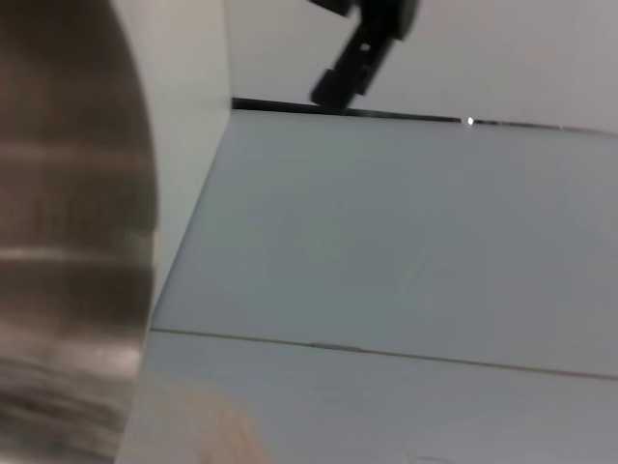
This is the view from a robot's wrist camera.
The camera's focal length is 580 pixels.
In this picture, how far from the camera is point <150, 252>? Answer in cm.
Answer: 27.6 centimeters
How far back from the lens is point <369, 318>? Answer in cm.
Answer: 56.5 centimeters
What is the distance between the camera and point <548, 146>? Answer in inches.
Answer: 30.7 inches
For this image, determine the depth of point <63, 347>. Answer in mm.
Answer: 260 millimeters
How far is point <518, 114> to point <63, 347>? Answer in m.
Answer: 0.700 meters
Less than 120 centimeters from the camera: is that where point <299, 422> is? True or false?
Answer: True
